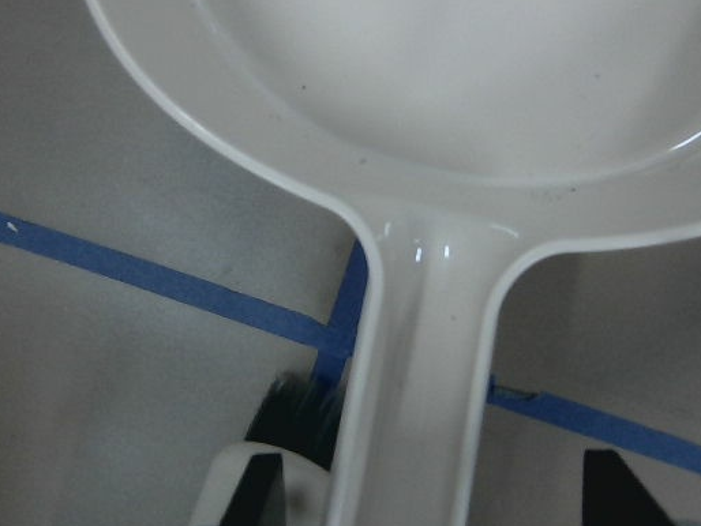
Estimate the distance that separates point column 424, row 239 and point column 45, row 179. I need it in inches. 5.3 inches
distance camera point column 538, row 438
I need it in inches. 8.1 inches
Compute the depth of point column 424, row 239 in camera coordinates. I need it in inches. 5.9 inches
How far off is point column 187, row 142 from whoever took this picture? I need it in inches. 8.1 inches
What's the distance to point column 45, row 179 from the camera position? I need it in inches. 8.4 inches
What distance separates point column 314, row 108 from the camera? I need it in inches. 7.8 inches
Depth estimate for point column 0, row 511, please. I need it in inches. 9.2 inches
